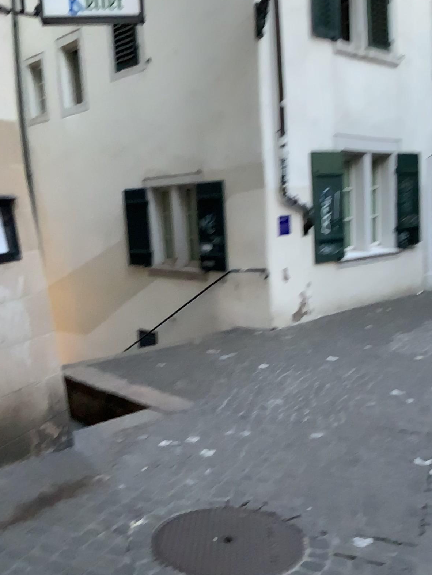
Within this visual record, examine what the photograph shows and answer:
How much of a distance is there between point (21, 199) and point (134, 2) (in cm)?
161

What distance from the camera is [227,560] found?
2.54 m

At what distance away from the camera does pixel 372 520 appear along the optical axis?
9.74 feet

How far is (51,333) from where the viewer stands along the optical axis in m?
4.55

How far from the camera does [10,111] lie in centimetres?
404

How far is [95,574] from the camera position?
2404mm

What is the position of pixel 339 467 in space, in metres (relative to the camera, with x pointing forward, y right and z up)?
(3.64, 0.76, -1.11)

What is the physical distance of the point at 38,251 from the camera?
169 inches

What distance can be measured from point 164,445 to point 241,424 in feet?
2.25

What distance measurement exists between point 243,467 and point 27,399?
1.53 meters

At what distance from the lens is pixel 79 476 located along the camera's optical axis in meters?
3.54

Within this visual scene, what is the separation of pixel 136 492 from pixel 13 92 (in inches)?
112

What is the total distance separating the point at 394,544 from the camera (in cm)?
273

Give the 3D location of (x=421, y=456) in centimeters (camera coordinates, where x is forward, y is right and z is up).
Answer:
(380, 133, -109)

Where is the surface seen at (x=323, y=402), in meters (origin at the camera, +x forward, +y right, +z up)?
(5.01, 0.91, -0.98)

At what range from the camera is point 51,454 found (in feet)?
13.1
